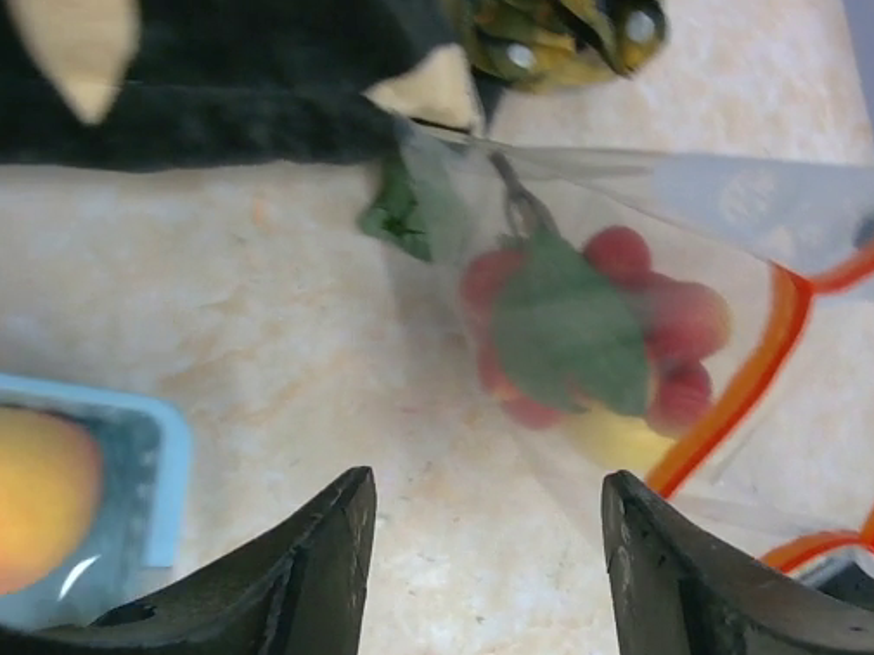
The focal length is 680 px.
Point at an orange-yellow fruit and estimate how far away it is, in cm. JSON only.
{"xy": [11, 473], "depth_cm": 25.3}
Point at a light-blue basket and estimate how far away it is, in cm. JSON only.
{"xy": [141, 434], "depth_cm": 29.7}
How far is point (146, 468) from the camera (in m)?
0.297
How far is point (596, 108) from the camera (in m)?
0.495
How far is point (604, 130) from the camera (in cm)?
49.7
